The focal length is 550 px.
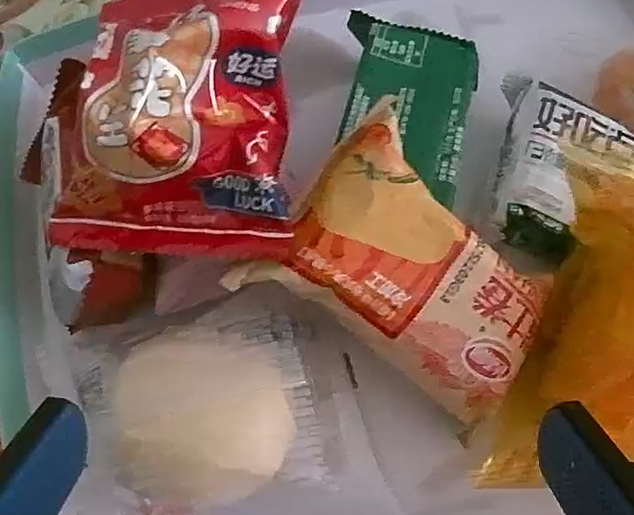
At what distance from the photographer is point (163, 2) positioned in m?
0.142

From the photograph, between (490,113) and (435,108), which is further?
(490,113)

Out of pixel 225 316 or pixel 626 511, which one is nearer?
pixel 626 511

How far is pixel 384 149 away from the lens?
0.138 metres

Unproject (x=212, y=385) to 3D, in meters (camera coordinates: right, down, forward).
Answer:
(-0.028, 0.035, 0.143)

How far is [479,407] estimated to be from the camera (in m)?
0.150

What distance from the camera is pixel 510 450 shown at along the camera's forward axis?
0.143m

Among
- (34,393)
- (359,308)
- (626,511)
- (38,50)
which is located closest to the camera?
(626,511)

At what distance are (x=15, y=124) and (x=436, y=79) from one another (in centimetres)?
16.5

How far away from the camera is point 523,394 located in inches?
5.88

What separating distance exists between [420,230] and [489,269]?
2.3 centimetres

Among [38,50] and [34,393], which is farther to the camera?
[38,50]

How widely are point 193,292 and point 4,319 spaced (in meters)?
0.071

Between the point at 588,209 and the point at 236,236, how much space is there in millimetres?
100

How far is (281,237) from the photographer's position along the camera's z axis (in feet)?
0.432

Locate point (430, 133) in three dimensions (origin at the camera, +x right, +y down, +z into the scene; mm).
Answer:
(37, -41, 173)

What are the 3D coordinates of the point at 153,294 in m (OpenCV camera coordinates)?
(-0.051, 0.012, 0.165)

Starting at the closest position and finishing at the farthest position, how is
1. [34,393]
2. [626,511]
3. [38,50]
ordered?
1. [626,511]
2. [34,393]
3. [38,50]

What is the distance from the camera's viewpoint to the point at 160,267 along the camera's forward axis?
0.531 feet

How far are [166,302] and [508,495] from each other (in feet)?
0.430

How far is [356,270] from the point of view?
0.131m

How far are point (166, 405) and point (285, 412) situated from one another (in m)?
0.033

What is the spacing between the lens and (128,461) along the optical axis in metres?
0.137
